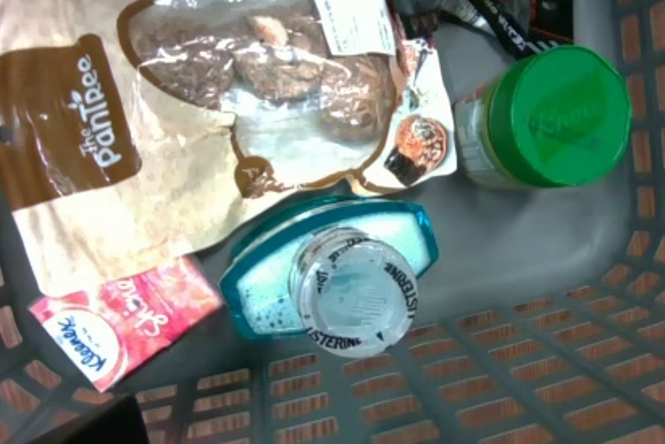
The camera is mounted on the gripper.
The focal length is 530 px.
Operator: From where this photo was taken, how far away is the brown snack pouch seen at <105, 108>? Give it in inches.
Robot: About 9.4 in.
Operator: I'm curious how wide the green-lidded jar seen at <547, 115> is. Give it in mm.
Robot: Around 62 mm across.
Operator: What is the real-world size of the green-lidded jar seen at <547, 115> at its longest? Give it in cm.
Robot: 9.0 cm end to end.
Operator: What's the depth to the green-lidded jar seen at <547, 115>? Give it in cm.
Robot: It's roughly 24.2 cm from the lens.
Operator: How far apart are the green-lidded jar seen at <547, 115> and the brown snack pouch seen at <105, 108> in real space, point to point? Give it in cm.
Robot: Around 20.3 cm, point to point.
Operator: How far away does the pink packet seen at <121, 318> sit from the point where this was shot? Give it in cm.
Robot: 25.0 cm.
